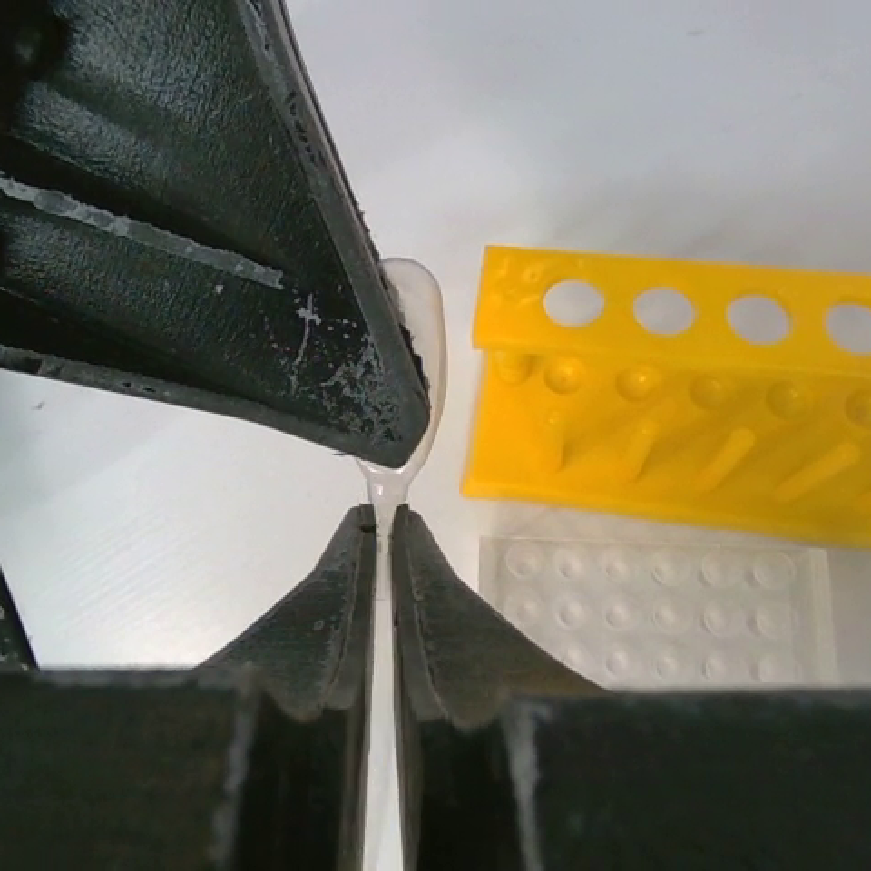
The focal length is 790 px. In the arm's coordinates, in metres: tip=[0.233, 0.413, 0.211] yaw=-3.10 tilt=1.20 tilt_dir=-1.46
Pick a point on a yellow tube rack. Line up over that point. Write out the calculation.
Yellow tube rack: at (741, 416)
Where the gripper would land: (468, 609)
Offset right in the picture ≈ 0.121 m
Offset up in the picture ≈ 0.078 m
Picture right, in the arm's axes = (cos(yaw), sin(yaw)) = (cos(-3.10), sin(-3.10)) = (-0.999, -0.042)
Picture up, in the arm's axes = (-sin(yaw), cos(yaw)) = (0.042, -0.999)
Move = offset right × picture right + offset up × picture up = 0.121 × (-0.999, -0.042) + 0.078 × (0.042, -0.999) = (-0.118, -0.083) m
Target = tip + move = (0.233, 0.413) + (-0.118, -0.083) = (0.115, 0.330) m
Distance to move = √((-0.118)² + (-0.083)²) = 0.144 m
Lined up before moving (within 0.02 m)? 0.144 ≥ 0.02, so no
